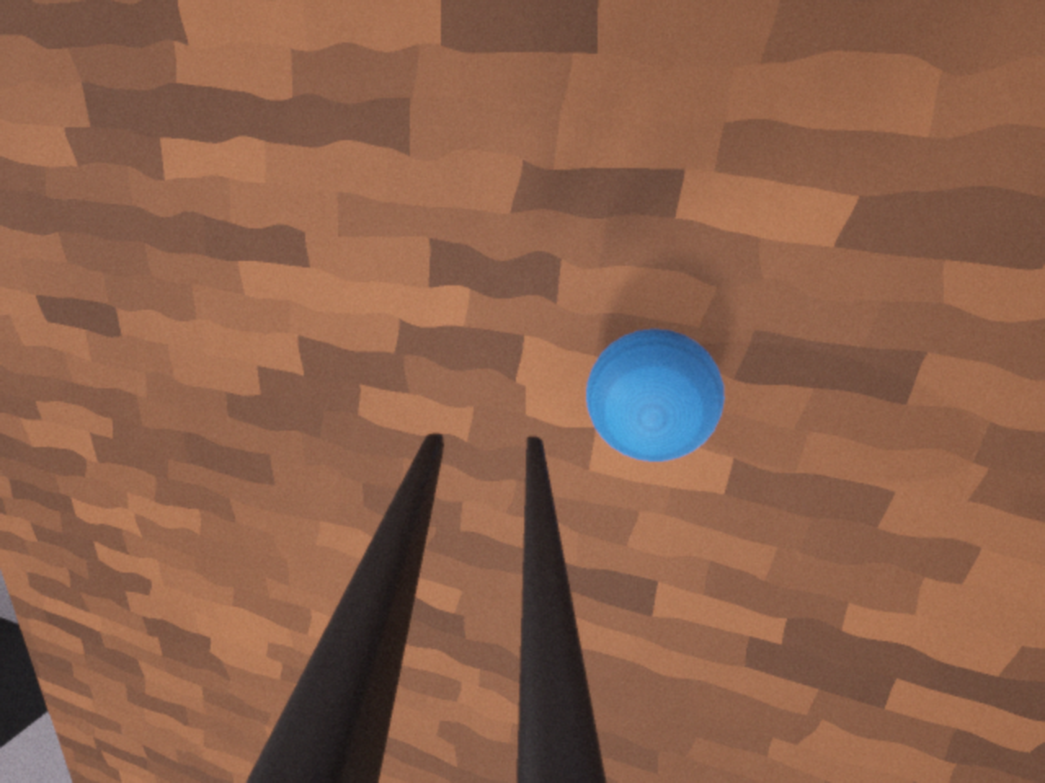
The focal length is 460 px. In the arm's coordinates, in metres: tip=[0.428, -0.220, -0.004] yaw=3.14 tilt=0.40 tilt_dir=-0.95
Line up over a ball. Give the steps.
Ball: at (655, 395)
Spot straight below the gripper: (545, 370)
Offset right in the image ≈ 0.041 m
Offset up in the image ≈ 0.008 m (measured in the arm's xy plane; from this camera angle, the point appears below the landing spot)
Image right, in the arm's axes = (cos(yaw), sin(yaw)) = (cos(3.14), sin(3.14)) = (-1.000, 0.002)
Image up, in the arm's axes = (-sin(yaw), cos(yaw)) = (-0.002, -1.000)
Move = offset right * image right + offset up * image up = 0.041 * (-1.000, 0.002) + 0.008 * (-0.002, -1.000) = (-0.041, -0.008) m
New position = tip + move = (0.428, -0.220) + (-0.041, -0.008) = (0.387, -0.228) m
Length of the move = sqrt((-0.041)^2 + (-0.008)^2) = 0.042 m
Lined up to begin with (within 0.02 m)? 0.042 >= 0.02, so no
